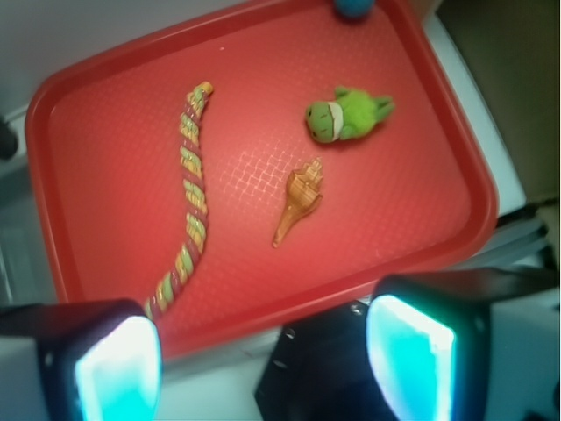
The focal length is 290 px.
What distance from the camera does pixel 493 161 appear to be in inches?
10.98

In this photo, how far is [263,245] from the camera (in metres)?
0.266

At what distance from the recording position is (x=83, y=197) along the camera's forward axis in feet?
0.913

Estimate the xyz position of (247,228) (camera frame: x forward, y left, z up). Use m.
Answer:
(0.268, 0.017, -0.013)

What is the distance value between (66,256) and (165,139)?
0.487 ft

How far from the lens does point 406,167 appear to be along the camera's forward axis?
27.1 centimetres

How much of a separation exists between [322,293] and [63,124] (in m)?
0.310

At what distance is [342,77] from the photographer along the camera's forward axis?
28.3 centimetres

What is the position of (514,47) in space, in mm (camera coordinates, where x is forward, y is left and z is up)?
(233, -227, 152)

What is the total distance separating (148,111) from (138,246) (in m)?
0.133

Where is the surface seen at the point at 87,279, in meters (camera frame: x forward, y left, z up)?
(0.270, 0.173, -0.062)

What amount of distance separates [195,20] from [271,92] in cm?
11.0

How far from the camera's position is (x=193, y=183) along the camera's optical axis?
0.258 meters

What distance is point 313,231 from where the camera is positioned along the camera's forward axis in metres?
0.266

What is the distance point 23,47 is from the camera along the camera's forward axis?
0.247 metres

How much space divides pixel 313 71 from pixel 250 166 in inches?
4.54

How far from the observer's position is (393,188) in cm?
26.8

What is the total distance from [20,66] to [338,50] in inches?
12.73
